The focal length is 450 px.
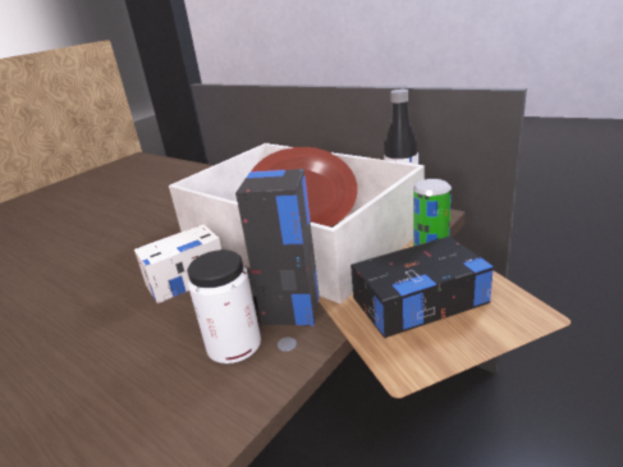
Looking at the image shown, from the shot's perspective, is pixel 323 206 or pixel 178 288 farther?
pixel 323 206

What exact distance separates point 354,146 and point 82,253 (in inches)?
30.80

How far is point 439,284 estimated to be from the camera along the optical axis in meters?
0.572

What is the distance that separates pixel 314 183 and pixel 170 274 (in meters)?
0.290

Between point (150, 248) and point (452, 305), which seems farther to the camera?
point (150, 248)

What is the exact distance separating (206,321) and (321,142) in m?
0.938

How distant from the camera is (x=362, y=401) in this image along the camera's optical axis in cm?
132.4

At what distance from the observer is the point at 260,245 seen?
56.4cm

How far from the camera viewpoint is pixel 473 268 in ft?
1.942

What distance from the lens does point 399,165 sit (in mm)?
788

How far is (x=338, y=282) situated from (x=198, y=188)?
0.382 metres

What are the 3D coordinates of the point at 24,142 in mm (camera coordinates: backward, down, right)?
(-1216, -255, -803)

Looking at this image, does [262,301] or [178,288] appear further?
[178,288]

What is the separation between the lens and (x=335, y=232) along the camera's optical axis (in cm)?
60.0

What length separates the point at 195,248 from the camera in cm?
70.3

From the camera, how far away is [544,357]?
1402 millimetres

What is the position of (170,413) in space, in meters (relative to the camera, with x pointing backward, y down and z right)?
(-0.508, 0.205, -0.160)
